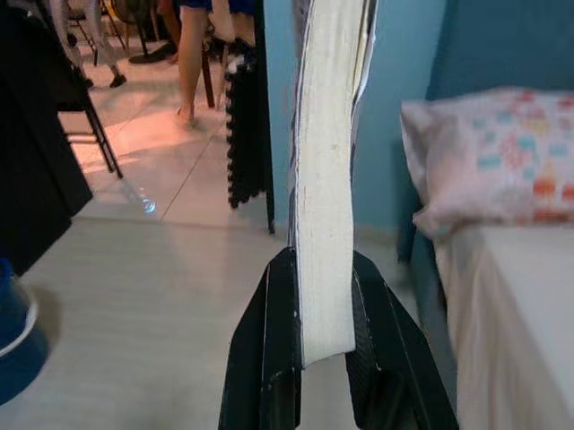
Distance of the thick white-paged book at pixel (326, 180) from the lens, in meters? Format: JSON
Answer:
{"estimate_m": 0.081}
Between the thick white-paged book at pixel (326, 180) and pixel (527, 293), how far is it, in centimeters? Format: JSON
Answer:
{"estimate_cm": 58.3}
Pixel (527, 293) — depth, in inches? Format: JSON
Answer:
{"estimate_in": 21.1}
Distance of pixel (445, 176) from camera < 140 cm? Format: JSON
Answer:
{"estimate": true}
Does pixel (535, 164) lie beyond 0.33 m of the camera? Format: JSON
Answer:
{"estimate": true}
